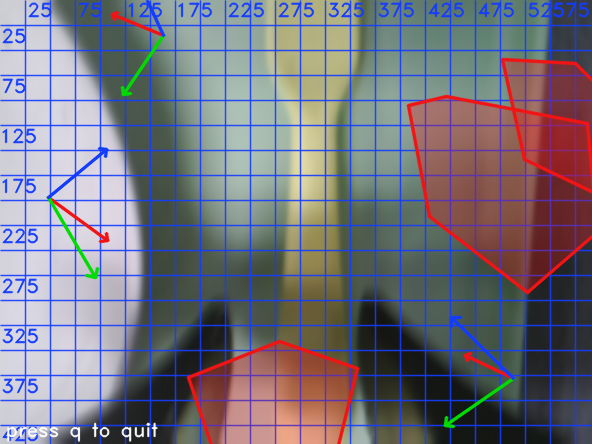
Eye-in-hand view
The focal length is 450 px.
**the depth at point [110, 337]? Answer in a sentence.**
The depth is 12.1 centimetres.

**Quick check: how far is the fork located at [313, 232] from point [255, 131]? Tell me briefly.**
About 3.4 centimetres.

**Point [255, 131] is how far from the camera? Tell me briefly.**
Roughly 13.2 centimetres from the viewpoint.

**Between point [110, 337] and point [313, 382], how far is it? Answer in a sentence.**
It's about 5.7 centimetres.

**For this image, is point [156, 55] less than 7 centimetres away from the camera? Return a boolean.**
False

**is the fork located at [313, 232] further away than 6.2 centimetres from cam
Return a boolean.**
True

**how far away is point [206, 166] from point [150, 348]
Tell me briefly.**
About 5.8 centimetres, straight-line.

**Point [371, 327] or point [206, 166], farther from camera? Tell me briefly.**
Looks like point [206, 166].

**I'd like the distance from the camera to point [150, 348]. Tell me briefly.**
Somewhere near 13.9 centimetres.

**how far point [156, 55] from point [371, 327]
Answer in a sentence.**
It's about 9.4 centimetres.

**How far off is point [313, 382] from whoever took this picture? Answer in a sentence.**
Point [313, 382] sits about 13.0 centimetres away.

